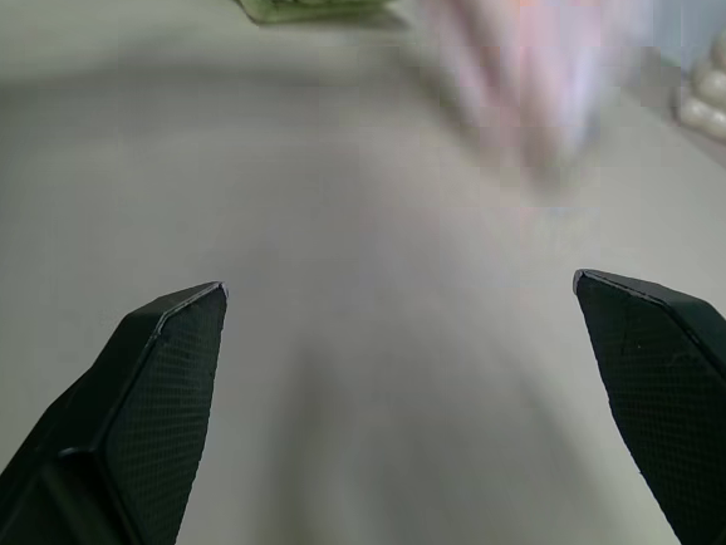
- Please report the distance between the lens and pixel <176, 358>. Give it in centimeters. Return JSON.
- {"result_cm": 7.5}
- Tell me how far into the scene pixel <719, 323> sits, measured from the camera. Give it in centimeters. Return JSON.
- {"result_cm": 7.1}
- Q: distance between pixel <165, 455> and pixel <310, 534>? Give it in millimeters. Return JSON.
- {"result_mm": 70}
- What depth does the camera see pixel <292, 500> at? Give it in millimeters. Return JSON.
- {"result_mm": 130}
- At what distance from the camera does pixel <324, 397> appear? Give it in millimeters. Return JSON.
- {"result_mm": 155}
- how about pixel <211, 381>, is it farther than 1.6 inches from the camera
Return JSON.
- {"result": true}
